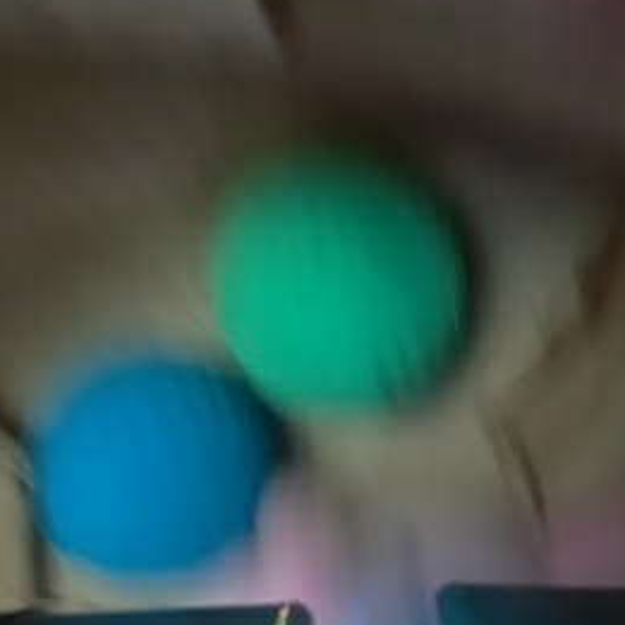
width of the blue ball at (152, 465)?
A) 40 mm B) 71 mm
A) 40 mm
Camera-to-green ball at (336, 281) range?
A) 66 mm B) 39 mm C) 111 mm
C) 111 mm
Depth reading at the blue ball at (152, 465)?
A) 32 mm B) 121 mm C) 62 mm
B) 121 mm
